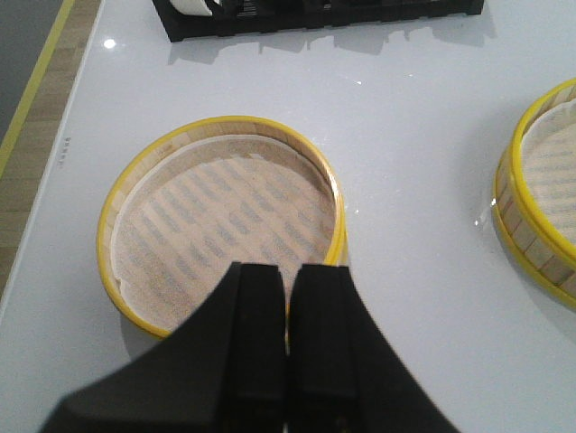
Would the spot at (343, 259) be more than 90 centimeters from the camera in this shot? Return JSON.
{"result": false}

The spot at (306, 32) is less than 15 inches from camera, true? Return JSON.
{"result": false}

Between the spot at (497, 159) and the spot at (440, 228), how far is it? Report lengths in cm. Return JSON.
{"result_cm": 9.8}

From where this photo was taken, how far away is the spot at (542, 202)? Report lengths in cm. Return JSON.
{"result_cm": 38.8}

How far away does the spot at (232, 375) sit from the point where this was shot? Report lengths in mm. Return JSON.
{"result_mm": 76}

